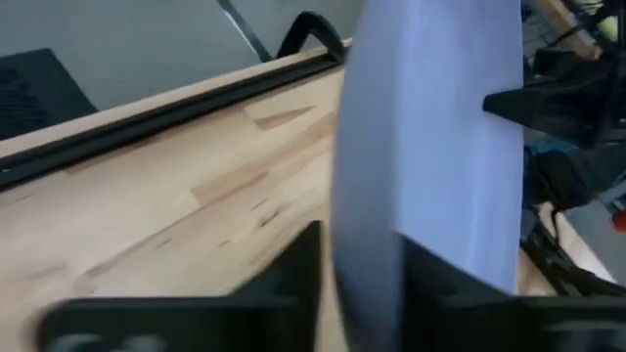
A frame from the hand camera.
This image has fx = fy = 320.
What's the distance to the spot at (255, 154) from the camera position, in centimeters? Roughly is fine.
40 cm from the camera.
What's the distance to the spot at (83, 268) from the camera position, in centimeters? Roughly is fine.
27 cm from the camera.
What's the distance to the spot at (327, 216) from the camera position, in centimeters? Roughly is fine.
40 cm from the camera.
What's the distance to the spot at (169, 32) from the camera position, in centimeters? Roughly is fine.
125 cm from the camera.
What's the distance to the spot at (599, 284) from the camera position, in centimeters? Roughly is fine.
51 cm from the camera.
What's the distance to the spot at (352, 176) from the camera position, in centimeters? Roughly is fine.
8 cm from the camera.
